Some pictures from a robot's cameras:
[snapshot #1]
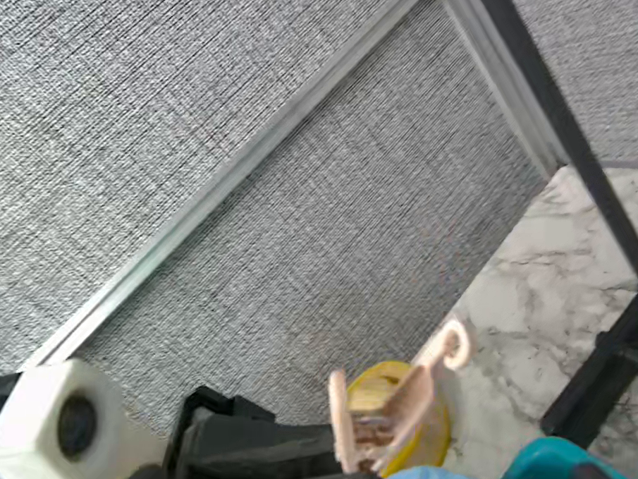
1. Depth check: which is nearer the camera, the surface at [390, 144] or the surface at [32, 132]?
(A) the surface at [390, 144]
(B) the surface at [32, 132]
B
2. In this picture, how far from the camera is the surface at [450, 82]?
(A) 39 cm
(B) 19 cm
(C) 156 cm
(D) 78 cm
D
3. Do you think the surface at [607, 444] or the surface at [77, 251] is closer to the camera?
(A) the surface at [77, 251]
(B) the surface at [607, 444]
B
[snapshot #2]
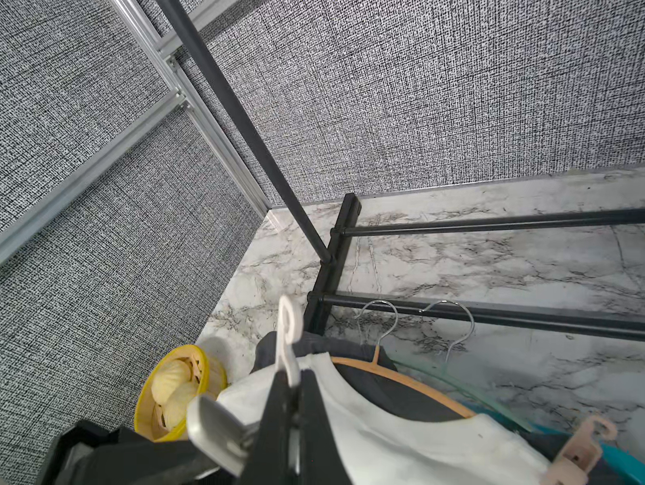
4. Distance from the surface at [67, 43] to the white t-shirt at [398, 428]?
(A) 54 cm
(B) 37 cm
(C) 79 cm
C
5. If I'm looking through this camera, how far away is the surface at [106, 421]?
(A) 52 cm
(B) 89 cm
A
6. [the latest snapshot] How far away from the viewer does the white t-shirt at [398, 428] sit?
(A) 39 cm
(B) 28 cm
B
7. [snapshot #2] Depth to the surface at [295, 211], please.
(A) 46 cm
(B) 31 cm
A
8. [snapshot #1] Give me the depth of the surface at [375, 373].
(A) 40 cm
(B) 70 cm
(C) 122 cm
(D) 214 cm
B
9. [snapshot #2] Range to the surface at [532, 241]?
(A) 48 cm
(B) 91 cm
A
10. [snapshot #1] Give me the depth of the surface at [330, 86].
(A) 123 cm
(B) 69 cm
B
